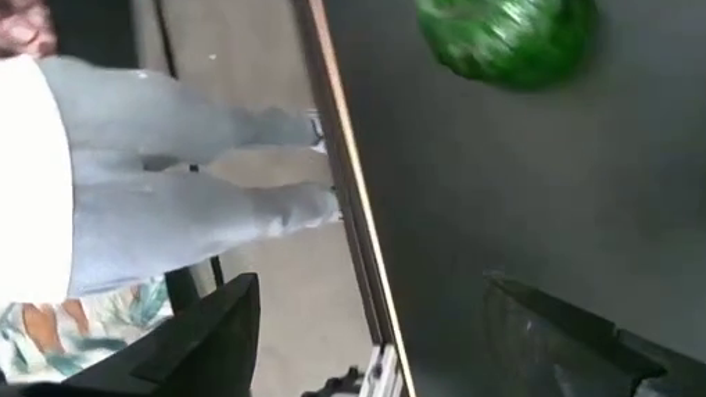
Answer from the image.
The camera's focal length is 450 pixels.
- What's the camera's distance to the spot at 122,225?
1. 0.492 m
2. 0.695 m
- 2
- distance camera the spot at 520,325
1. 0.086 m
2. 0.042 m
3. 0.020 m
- 1
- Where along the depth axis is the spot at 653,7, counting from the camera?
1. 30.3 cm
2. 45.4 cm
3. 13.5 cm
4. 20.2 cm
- 4
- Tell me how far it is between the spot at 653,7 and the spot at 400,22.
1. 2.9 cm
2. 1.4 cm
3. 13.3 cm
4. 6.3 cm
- 3
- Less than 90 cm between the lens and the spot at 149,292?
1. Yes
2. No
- 2
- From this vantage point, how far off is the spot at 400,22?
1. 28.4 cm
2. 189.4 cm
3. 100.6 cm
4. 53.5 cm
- 1
